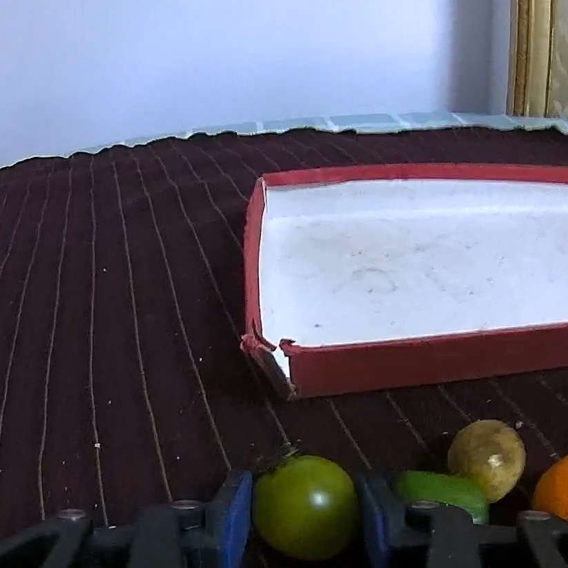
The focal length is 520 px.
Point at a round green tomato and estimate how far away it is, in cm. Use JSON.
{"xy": [303, 506], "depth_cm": 13.5}
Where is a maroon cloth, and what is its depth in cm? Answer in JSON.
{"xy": [43, 354], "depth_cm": 25.0}
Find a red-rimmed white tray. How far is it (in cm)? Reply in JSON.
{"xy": [418, 272], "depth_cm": 29.6}
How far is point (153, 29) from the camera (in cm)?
73.3
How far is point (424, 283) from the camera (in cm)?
28.7
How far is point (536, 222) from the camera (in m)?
0.345
